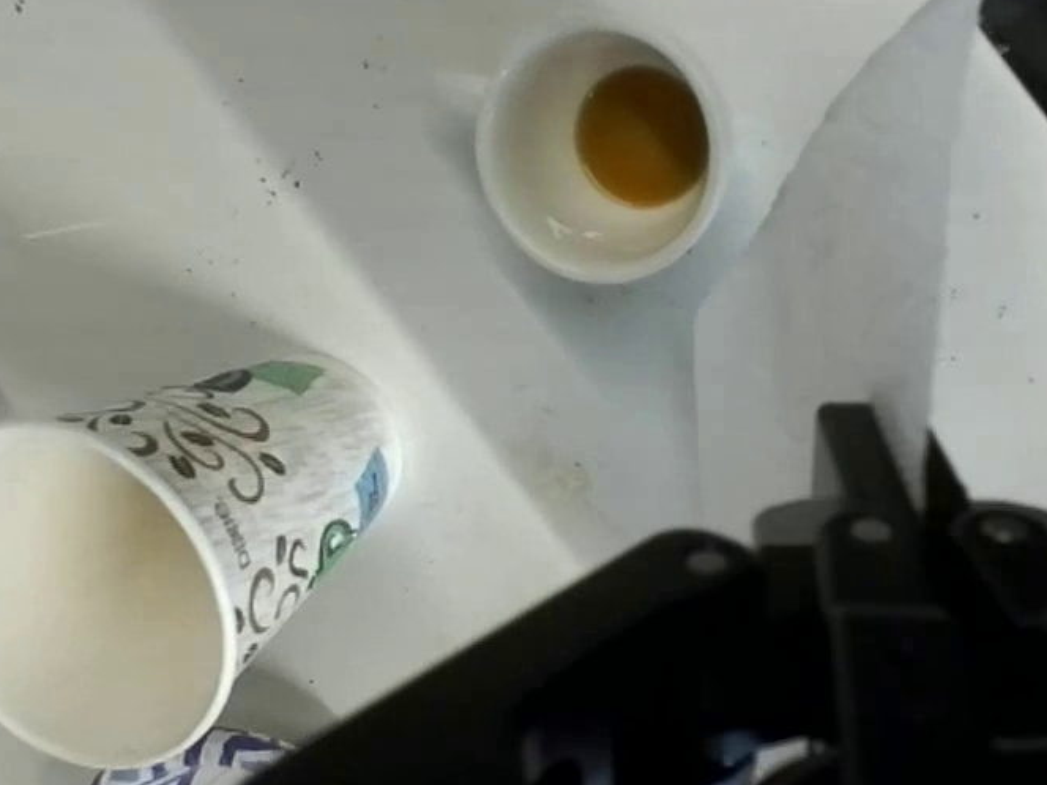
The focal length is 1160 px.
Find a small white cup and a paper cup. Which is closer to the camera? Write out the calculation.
Small white cup: pixel (603, 240), depth ≈ 29.8 cm
Paper cup: pixel (133, 527), depth ≈ 33.4 cm
Comparison: 29.8 < 33.4
Answer: small white cup
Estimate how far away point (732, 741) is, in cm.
12.4
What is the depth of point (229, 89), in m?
0.343
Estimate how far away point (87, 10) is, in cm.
34.7
